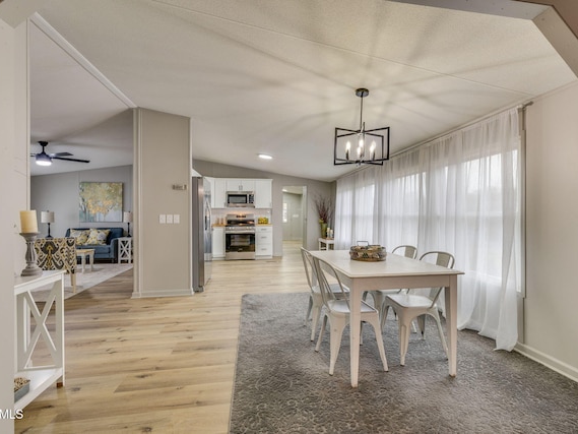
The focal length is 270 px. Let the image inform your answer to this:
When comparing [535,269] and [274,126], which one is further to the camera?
[274,126]

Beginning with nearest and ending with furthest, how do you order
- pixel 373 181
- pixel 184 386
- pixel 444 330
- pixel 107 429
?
pixel 107 429 → pixel 184 386 → pixel 444 330 → pixel 373 181

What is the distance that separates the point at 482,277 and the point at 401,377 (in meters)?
1.44

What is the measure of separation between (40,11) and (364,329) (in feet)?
12.8

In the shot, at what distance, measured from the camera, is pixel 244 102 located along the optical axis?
3.19 m

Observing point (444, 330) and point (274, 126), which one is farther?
point (274, 126)

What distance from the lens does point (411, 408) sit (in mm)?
1642

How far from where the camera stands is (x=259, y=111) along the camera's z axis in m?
3.40

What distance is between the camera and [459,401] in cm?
169

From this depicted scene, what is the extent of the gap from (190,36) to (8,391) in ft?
7.63

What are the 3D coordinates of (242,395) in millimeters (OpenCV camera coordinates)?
(-307, 1178, 1780)

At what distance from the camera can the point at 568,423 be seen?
1.50m

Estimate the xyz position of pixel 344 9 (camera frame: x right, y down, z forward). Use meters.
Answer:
(0.32, -1.19, 1.54)

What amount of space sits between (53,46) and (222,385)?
3146 mm

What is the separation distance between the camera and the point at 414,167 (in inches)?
150

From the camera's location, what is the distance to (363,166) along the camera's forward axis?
18.0 feet

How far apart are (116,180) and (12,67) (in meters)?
7.60

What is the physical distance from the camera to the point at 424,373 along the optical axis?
78.9 inches

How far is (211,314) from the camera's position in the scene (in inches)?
129

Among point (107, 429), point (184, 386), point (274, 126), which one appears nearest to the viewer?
point (107, 429)

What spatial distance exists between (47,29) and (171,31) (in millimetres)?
1044

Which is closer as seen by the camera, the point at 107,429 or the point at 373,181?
the point at 107,429

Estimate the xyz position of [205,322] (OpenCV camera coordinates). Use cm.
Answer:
(-93, 118, 302)
